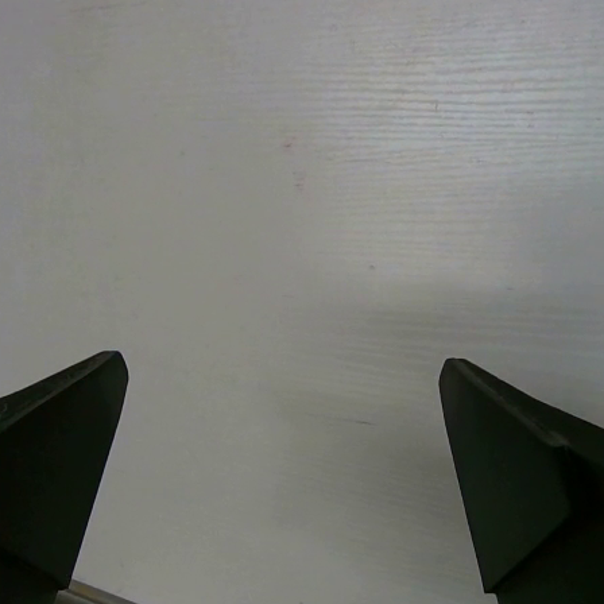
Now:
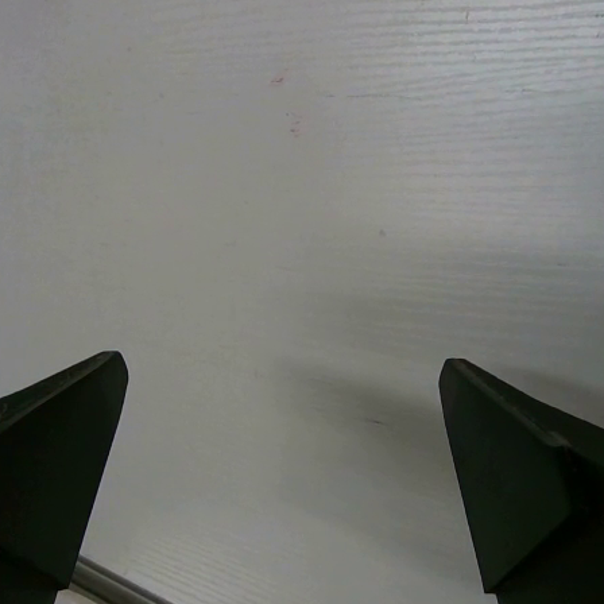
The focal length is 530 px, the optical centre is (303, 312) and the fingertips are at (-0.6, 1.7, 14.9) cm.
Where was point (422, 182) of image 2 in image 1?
[403, 227]
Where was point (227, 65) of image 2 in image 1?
[242, 131]
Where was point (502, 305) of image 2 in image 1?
[468, 328]
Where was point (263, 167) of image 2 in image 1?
[270, 214]
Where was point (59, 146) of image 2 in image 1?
[79, 190]
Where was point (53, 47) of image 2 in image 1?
[80, 109]
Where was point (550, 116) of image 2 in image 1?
[498, 180]
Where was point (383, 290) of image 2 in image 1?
[372, 316]
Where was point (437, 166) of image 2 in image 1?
[414, 215]
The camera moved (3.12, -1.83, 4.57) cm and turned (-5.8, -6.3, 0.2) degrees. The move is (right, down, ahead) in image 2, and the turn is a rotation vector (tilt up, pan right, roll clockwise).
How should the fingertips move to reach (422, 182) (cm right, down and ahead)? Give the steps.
In image 1: (403, 227)
Lens distortion: small
Corrected for the turn = (403, 227) rotated by (5.8, 6.3, -0.2) degrees = (467, 167)
Disparity in x = 467 - 422 = 45 px
Pixels from centre = 467 - 303 = 164 px
Depth = (focal length * move right - pixels from centre * move ahead) / disparity = (530 * 3.12 - 164 * 4.57) / 45 = (1653.6 - 749.48) / 45 = 904.12 / 45 = 20.1 cm
Right of the camera = (x - centre x) * depth / focal length = (422 - 303) * 20.1 / 530 = 4.5 cm
Down from the camera = (y - centre y) * depth / focal length = (182 - 312) * 20.1 / 530 = -4.9 cm
From the fingertips = (right, down, depth) - fingertips = (4.5, -4.9, 20.1) - (-0.6, 1.7, 14.9) = (5.1, -6.6, 5.2) cm
Between the fingers? no
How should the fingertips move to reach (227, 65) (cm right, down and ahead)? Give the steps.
In image 1: (242, 131)
Lens distortion: small
Corrected for the turn = (242, 131) rotated by (5.8, 6.3, -0.2) degrees = (299, 70)
Disparity in x = 299 - 227 = 72 px
Pixels from centre = 299 - 303 = -4 px
Depth = (focal length * move right - pixels from centre * move ahead) / disparity = (530 * 3.12 - (-4) * 4.57) / 72 = (1653.6 - (-18.28)) / 72 = 1671.88 / 72 = 23.2 cm
Right of the camera = (x - centre x) * depth / focal length = (227 - 303) * 23.2 / 530 = -3.3 cm
Down from the camera = (y - centre y) * depth / focal length = (65 - 312) * 23.2 / 530 = -10.8 cm
From the fingertips = (right, down, depth) - fingertips = (-3.3, -10.8, 23.2) - (-0.6, 1.7, 14.9) = (-2.7, -12.5, 8.3) cm
Between the fingers? no
